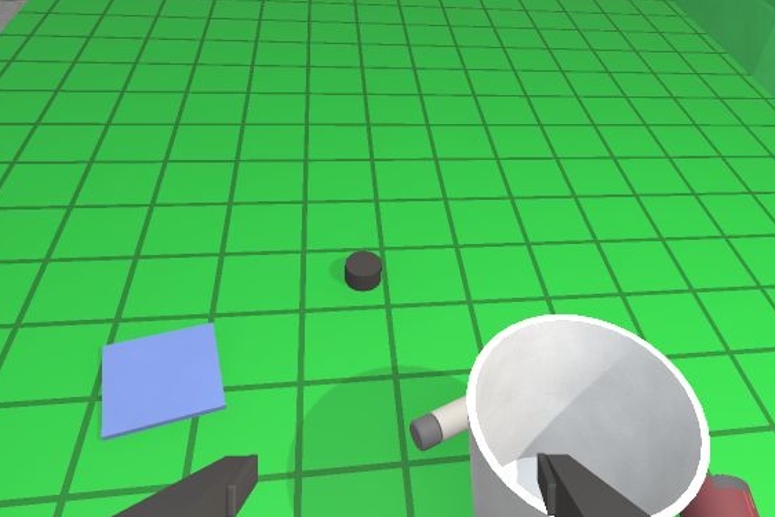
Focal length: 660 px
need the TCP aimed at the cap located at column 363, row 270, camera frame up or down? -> up
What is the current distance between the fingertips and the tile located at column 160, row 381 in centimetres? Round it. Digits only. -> 24
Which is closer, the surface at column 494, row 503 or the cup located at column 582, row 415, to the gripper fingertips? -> surface at column 494, row 503
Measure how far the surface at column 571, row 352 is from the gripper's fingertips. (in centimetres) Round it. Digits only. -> 16
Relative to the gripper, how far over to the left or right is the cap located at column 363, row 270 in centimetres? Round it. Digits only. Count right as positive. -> -4
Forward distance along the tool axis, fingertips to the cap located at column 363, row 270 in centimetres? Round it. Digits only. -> 25
